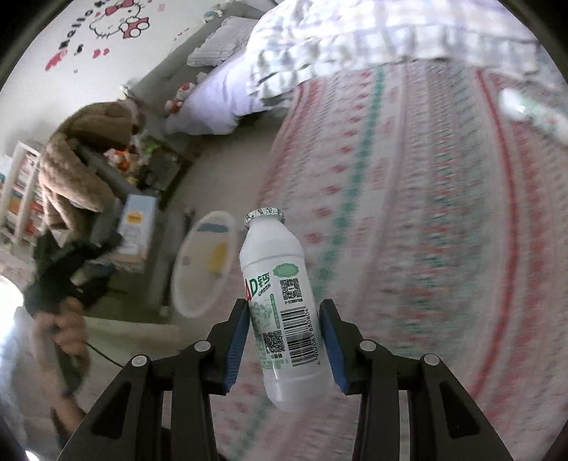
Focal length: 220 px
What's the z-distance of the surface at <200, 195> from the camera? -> I'd estimate 1.161 m.
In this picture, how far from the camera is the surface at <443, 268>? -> Roughly 0.131 m from the viewpoint.
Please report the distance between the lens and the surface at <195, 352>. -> Roughly 0.071 m from the viewpoint.
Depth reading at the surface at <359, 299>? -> Looks like 0.163 m.
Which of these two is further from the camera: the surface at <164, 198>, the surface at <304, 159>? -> Looks like the surface at <164, 198>.
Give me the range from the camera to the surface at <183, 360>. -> The camera is 0.065 m from the surface at <183, 360>.
